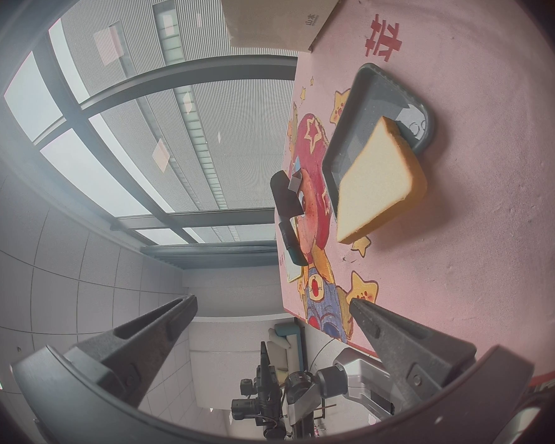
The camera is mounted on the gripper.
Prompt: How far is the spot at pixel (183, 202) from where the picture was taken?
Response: The spot at pixel (183, 202) sits about 157 centimetres away.

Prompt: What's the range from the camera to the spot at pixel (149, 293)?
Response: That's 227 centimetres.

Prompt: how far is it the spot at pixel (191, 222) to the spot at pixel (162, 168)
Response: Approximately 82 centimetres.

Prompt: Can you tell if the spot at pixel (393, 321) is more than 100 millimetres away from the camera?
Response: No

